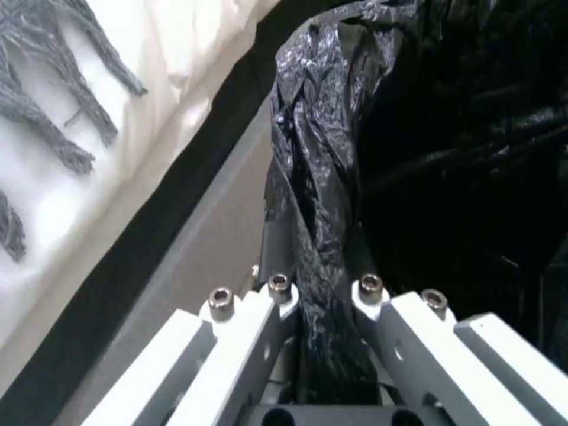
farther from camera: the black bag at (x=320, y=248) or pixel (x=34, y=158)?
pixel (x=34, y=158)

